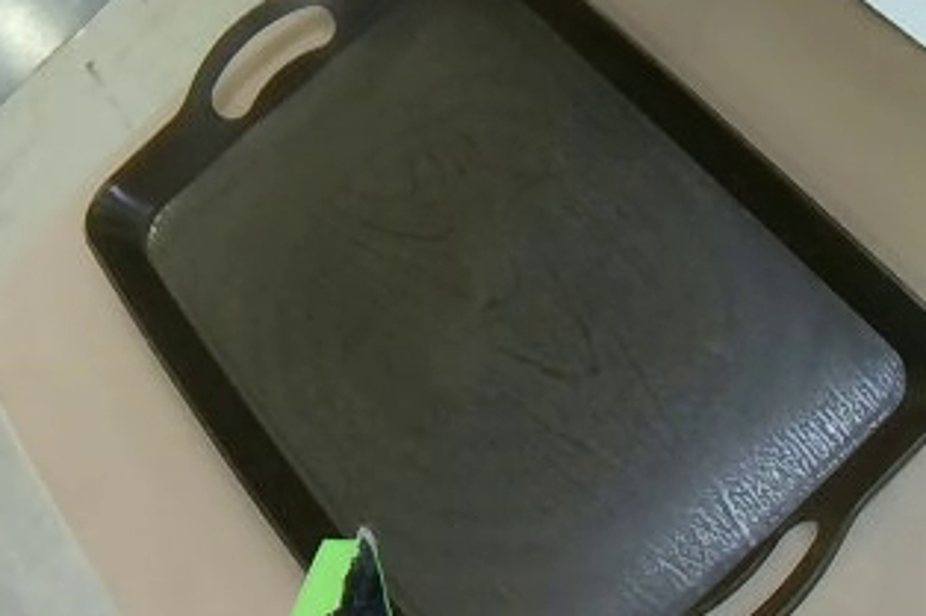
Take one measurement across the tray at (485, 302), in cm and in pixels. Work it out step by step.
True span ≈ 29.0 cm
Edges: (290, 540), (715, 115)
Span in the image = sqrt((715 - 290)^2 + (540 - 115)^2) = 601 px
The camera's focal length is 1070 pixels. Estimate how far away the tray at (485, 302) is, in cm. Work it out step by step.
Distance = focal length * true span / span in the image = 1070 * 29.0 / 601 = 51.6 cm
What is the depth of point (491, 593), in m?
0.47
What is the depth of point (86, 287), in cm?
56.3
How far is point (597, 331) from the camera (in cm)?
50.8
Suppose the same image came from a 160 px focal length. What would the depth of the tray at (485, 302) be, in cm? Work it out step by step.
Distance = focal length * true span / span in the image = 160 * 29.0 / 601 = 7.7 cm
